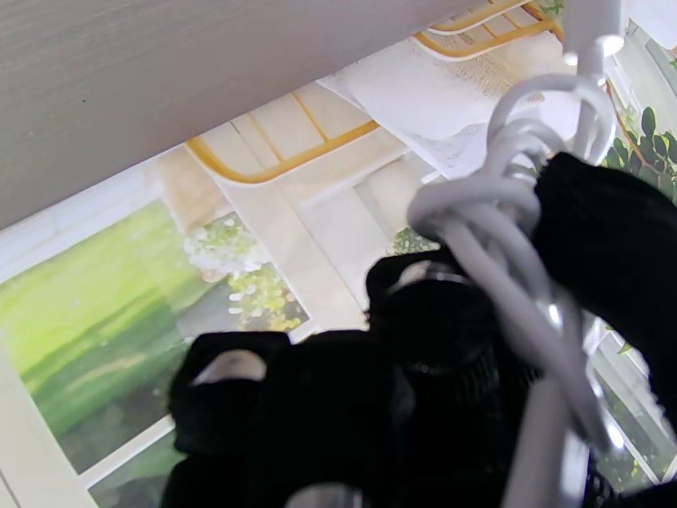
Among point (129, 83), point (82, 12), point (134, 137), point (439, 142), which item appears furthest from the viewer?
point (439, 142)

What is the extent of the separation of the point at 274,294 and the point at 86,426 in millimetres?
178

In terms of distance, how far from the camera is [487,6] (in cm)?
54.8

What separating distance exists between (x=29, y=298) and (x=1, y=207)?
0.266 ft

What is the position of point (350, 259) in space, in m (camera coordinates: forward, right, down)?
(0.450, 0.014, 0.005)

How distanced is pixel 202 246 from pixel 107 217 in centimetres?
8.5

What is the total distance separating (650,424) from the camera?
19.09 inches

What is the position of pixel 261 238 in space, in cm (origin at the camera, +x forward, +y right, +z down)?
(44.0, -7.2, -1.5)

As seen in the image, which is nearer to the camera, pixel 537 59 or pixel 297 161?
pixel 297 161

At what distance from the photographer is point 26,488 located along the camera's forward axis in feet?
1.226

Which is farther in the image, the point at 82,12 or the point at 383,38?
the point at 383,38

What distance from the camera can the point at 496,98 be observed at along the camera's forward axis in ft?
1.705

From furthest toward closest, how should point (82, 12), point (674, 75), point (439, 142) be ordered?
point (674, 75) > point (439, 142) > point (82, 12)

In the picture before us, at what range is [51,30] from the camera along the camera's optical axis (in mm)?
242

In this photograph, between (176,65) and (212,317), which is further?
(212,317)

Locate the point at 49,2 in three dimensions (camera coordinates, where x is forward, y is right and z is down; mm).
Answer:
(226, -132, -117)

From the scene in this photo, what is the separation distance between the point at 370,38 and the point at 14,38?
0.312m

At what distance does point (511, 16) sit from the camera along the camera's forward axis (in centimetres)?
55.1

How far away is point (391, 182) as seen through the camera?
0.475 metres

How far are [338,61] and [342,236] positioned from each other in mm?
182

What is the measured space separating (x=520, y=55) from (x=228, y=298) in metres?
0.466

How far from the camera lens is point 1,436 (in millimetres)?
382

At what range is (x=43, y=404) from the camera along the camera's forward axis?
1.282ft
